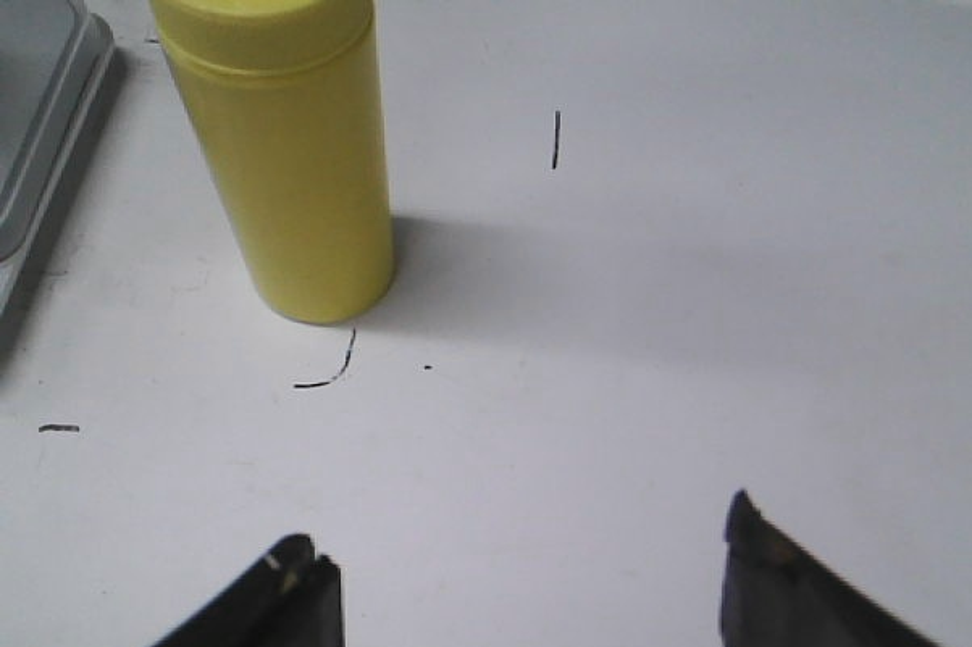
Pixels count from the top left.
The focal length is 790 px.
1. Q: fingertip offset to the bottle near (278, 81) in gripper frame?
2.7 inches left, 2.7 inches up and 5.5 inches forward.
